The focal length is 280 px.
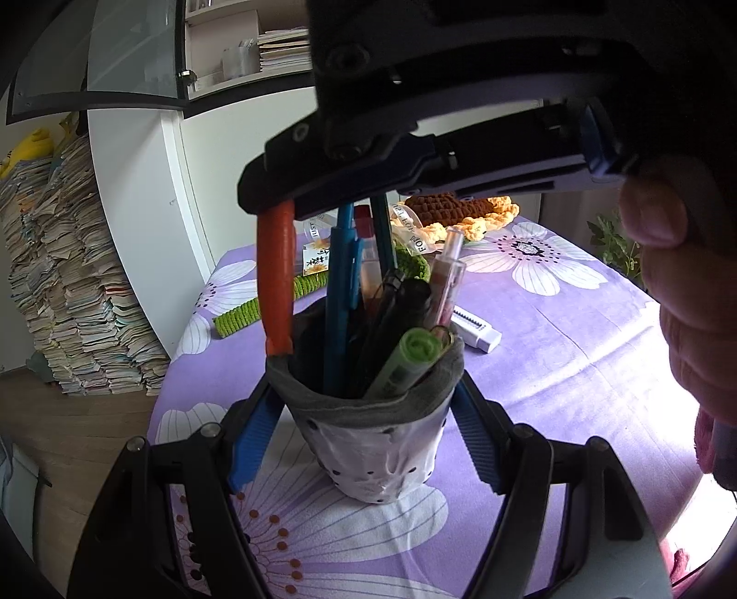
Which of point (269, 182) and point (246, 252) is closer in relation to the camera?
point (269, 182)

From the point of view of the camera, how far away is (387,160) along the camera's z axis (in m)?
0.076

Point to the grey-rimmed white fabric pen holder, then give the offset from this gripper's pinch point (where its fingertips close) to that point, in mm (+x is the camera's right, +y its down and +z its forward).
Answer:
(373,443), offset (1, 9, -50)

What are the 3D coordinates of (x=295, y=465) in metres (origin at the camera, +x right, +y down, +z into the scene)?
(-0.046, 0.101, 0.149)

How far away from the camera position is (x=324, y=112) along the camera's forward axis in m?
0.048

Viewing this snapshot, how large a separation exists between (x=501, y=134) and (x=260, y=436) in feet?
0.429

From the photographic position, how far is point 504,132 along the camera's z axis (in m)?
0.071

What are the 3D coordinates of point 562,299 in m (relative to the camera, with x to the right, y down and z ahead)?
(0.216, -0.002, 0.265)

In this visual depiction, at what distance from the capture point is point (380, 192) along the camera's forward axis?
83mm

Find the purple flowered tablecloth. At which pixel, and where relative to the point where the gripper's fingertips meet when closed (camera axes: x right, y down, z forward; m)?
[576,350], offset (0.183, 0.009, 0.069)

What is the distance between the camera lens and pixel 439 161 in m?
0.081

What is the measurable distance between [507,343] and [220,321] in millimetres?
273

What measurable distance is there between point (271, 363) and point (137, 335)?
0.973 m

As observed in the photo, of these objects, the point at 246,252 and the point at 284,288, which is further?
the point at 246,252

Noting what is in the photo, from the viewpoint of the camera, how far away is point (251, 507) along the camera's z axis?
12.3cm

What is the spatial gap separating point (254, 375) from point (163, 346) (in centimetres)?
69.9

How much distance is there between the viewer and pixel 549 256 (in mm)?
353

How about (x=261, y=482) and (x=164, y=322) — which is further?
(x=164, y=322)

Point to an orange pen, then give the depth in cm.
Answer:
(275, 277), 8.7 cm

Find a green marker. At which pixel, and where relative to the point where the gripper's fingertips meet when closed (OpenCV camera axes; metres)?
[406,364], offset (0.009, -0.019, -0.064)

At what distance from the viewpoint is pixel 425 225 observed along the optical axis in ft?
1.126

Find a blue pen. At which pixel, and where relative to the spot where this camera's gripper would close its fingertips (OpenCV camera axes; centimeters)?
(339, 295), offset (-1.0, -3.7, -3.3)
